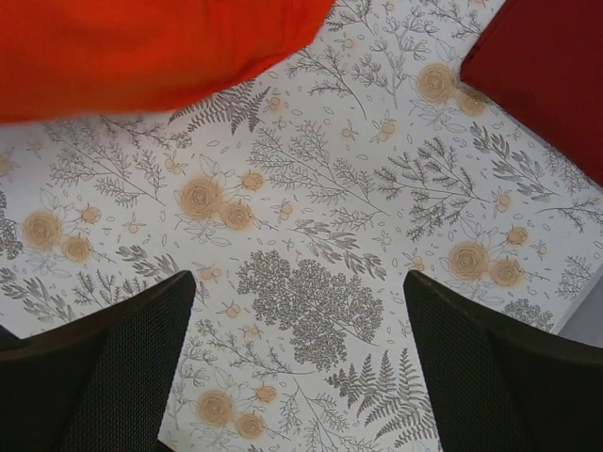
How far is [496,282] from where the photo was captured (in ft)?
1.234

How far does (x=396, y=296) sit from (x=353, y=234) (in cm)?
7.6

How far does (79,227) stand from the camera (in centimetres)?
38.3

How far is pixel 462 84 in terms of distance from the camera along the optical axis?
0.370 meters

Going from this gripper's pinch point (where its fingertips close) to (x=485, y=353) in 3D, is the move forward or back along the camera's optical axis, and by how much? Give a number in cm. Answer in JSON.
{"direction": "back", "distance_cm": 6.6}

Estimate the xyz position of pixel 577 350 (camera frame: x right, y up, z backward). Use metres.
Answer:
(0.053, -0.023, -0.070)

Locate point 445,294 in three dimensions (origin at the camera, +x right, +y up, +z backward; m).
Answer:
(0.044, -0.020, -0.114)

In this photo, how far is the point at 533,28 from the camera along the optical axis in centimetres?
34.5

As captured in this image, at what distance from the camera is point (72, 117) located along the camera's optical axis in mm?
380

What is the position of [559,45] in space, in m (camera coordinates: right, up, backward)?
(0.241, 0.173, -0.343)

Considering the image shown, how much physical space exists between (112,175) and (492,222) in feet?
1.287

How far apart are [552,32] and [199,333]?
453 mm

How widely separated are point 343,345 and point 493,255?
178 millimetres

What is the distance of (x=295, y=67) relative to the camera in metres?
0.373

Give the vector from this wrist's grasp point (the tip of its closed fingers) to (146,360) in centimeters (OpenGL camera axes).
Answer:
(-4.2, -1.8, 4.5)

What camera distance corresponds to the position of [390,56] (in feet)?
1.216

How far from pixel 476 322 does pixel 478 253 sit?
0.316 meters

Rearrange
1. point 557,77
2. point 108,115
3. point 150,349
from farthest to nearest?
1. point 108,115
2. point 557,77
3. point 150,349

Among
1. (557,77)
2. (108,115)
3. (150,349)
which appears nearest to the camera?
(150,349)

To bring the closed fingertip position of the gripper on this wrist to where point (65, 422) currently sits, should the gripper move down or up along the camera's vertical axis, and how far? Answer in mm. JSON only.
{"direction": "down", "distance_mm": 17}

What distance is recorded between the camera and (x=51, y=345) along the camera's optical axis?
0.245 feet

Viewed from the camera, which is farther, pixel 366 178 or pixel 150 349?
pixel 366 178

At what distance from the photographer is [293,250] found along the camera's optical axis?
0.380 meters

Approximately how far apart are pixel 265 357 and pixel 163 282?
11.06 inches

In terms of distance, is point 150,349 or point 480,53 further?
point 480,53

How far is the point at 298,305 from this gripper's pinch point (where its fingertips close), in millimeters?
239
